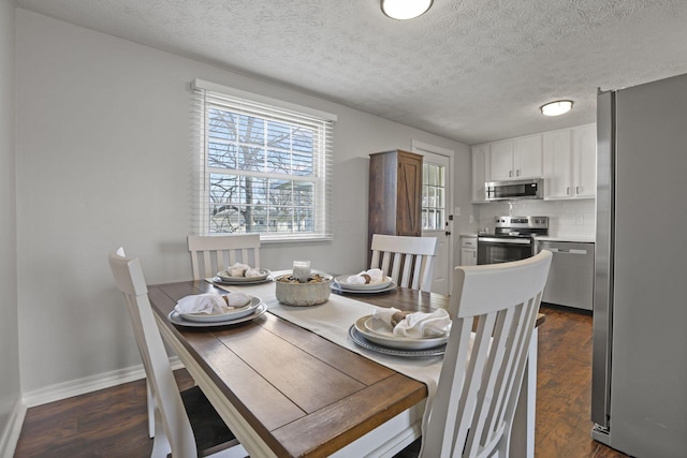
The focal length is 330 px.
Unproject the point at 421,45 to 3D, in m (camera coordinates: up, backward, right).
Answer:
(1.29, -2.30, 0.55)

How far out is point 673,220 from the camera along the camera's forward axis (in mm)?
1423

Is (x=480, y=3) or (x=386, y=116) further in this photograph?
(x=386, y=116)

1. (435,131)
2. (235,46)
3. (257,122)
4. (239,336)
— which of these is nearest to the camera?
(239,336)

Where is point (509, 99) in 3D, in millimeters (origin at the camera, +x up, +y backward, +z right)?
(1304, -3279, 1665)

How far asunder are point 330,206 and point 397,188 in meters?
0.73

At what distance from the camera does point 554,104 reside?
3305 millimetres

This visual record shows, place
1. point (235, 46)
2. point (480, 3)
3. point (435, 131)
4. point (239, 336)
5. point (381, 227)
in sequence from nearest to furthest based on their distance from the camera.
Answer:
point (239, 336)
point (480, 3)
point (235, 46)
point (381, 227)
point (435, 131)

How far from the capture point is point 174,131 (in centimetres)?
241

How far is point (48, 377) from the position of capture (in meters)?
1.98

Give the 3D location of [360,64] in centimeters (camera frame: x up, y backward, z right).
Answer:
(130, -258, 13)

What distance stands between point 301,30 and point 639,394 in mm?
2689

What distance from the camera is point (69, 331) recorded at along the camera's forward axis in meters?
2.05

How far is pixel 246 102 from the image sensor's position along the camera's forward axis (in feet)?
8.97

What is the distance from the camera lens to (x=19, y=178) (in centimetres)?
189

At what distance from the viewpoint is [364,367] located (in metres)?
0.80

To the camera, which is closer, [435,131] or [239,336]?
[239,336]

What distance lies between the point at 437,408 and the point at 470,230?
16.2 ft

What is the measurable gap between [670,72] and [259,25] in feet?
10.6

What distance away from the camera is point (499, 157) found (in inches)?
191

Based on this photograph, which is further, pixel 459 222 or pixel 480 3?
pixel 459 222

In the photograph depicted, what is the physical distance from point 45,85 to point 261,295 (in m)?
1.89

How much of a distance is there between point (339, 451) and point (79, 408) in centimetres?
210
